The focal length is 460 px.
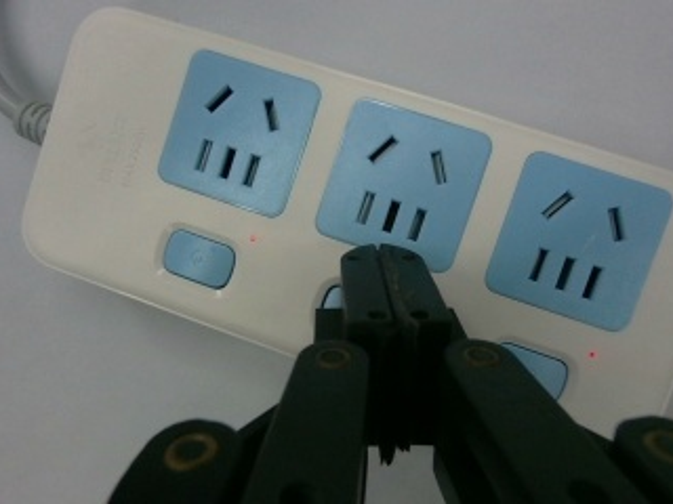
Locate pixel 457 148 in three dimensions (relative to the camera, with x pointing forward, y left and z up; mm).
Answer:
(106, -28, 24)

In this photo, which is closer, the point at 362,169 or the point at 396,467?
the point at 362,169

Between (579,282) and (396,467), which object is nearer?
(579,282)

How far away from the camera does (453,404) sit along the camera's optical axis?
6.8 centimetres

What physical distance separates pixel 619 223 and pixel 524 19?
70 mm

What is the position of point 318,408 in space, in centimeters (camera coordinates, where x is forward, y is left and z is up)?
(6.0, 0.2, -2.1)

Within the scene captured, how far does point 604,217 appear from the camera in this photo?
0.103 meters

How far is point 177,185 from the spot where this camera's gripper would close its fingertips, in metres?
0.056

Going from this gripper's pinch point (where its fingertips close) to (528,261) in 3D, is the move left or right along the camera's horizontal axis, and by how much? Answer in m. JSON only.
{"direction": "right", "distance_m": 0.034}

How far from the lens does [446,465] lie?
0.074m

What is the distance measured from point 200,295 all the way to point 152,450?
6.0cm

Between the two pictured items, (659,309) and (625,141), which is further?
(625,141)

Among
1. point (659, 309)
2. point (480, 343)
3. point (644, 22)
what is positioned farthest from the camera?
point (644, 22)

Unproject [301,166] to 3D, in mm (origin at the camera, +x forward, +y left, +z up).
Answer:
(110, 8, 20)

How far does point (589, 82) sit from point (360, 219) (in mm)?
84

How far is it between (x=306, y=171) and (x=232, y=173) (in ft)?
0.060

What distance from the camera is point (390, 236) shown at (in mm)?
108

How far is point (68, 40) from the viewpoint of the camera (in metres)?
0.148

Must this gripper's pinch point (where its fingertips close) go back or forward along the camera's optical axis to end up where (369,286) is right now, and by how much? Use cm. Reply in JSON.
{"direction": "back", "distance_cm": 3.1}

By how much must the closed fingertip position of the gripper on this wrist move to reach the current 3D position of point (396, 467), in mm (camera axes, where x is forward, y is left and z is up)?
(25, -8, -58)

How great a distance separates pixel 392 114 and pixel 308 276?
0.142ft

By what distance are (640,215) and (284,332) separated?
0.087 m

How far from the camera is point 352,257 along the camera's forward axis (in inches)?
4.24

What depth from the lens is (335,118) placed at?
0.109 meters

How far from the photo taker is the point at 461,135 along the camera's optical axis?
0.345 ft

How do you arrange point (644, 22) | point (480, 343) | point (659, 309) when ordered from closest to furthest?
point (480, 343)
point (659, 309)
point (644, 22)

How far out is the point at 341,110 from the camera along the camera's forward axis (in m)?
0.109
